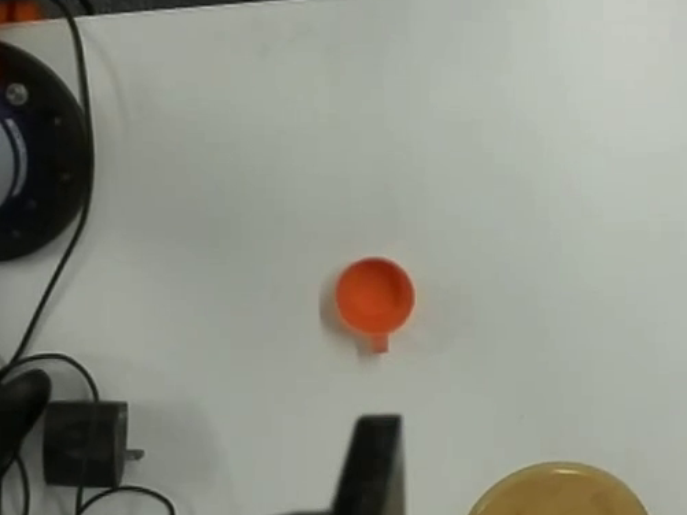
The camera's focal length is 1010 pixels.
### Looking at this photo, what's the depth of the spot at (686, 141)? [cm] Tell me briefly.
Close to 73.1 centimetres.

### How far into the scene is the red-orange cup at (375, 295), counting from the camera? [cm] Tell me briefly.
75.3 centimetres, roughly.

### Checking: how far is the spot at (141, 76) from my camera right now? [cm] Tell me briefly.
The spot at (141, 76) sits about 76.0 centimetres away.

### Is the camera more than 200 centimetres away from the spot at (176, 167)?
no

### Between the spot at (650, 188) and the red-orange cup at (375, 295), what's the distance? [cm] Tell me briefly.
It's about 22.3 centimetres.

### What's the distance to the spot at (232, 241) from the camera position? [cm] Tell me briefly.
77.6 centimetres or so.

